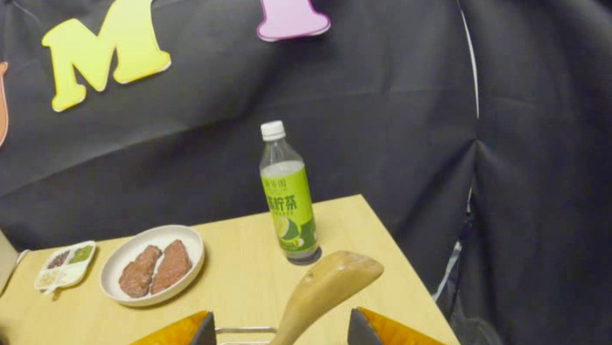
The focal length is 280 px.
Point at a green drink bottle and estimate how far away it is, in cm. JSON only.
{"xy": [287, 196], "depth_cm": 35.4}
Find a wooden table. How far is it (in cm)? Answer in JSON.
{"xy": [249, 270], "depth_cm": 40.2}
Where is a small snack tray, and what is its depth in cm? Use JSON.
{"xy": [66, 267], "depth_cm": 46.7}
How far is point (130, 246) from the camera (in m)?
0.488
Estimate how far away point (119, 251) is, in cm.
47.3
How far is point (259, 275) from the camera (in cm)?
38.7
